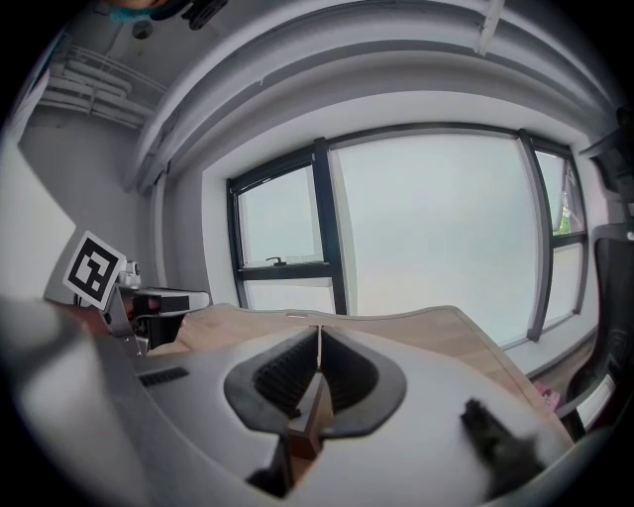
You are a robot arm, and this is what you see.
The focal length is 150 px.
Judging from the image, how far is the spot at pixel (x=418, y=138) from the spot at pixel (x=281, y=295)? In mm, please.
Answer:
1552 mm
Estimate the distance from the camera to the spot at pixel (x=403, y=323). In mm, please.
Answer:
457 mm
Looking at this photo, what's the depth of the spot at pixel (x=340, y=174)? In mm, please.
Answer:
964 mm
